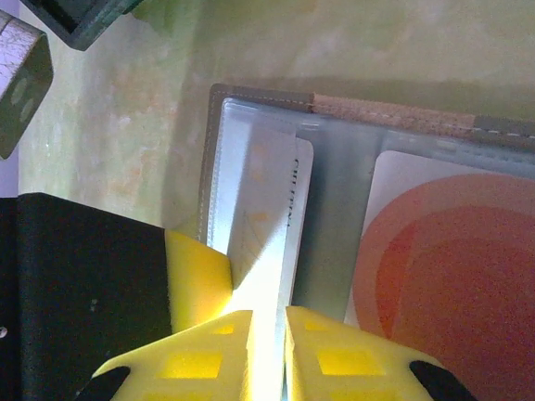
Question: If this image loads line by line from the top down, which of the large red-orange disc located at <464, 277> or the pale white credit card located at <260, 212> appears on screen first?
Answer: the pale white credit card

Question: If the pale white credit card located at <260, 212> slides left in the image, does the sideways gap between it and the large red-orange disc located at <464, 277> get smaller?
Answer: no

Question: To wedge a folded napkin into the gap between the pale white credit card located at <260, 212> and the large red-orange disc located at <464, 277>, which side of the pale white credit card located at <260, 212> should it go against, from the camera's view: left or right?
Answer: right

